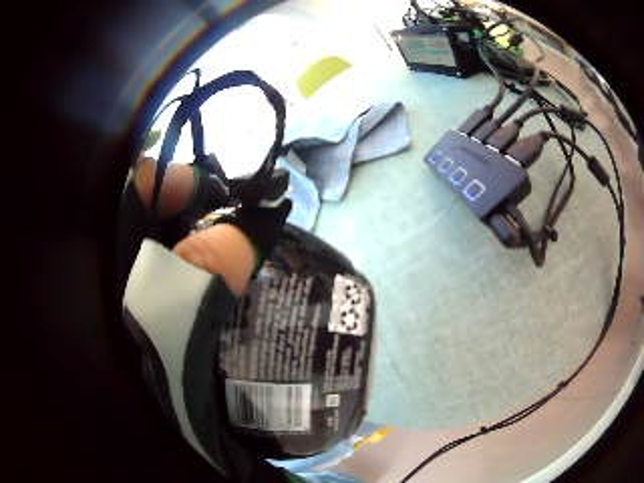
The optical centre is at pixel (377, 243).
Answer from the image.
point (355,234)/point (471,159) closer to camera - Point (471,159).
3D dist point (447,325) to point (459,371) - 46 mm.
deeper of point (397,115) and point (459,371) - Point (397,115).
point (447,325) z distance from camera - 115 mm.
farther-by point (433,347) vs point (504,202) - 45 mm.
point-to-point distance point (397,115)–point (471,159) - 143 mm.
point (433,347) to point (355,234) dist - 135 mm.
